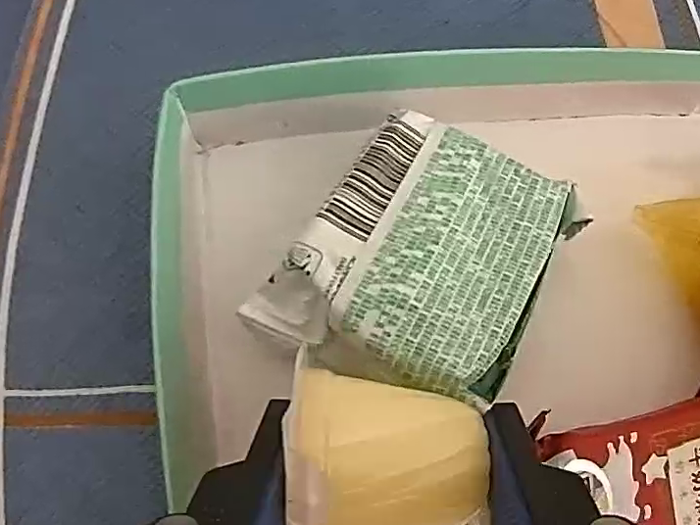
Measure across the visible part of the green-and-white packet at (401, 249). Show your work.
Actual span: about 5.1 cm
Edge pixels: (321, 210), (529, 312)
Span in the image = sqrt((529 - 321)^2 + (312 - 210)^2) = 232 px
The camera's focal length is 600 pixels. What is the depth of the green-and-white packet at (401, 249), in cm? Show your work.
Depth = focal length * actual span / span in the image = 600 * 5.1 / 232 = 13.2 cm
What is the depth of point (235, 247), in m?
0.156
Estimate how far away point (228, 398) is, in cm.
14.4
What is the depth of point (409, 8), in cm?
18.7
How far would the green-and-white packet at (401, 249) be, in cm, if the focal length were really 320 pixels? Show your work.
Depth = focal length * actual span / span in the image = 320 * 5.1 / 232 = 7.0 cm
